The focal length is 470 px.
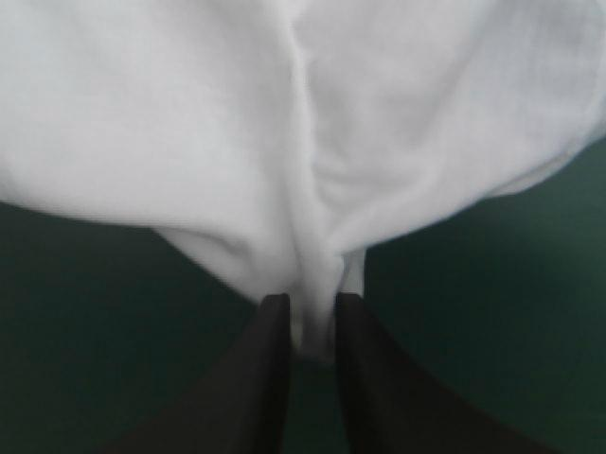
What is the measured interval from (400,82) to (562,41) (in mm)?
39

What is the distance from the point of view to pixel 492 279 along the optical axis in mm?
136

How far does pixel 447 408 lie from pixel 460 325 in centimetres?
7.5

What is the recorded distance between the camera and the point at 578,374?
0.14m

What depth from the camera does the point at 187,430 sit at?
0.212 feet

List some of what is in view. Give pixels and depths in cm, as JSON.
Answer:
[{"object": "T-shirt", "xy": [313, 179], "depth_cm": 13.2}]

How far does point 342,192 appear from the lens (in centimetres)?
13.0

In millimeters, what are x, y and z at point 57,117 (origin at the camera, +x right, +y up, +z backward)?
(-75, 27, -144)

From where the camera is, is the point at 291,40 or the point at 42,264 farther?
the point at 42,264

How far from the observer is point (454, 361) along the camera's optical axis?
0.468ft

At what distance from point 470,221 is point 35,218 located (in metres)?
0.14

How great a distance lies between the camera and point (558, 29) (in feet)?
0.37

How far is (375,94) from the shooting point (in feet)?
0.41

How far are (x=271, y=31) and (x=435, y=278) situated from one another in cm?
8.5

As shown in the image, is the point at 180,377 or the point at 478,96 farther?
the point at 180,377

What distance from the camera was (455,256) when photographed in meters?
0.14

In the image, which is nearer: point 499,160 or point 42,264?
point 499,160

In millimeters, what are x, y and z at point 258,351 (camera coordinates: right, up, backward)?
(-8, -28, -89)
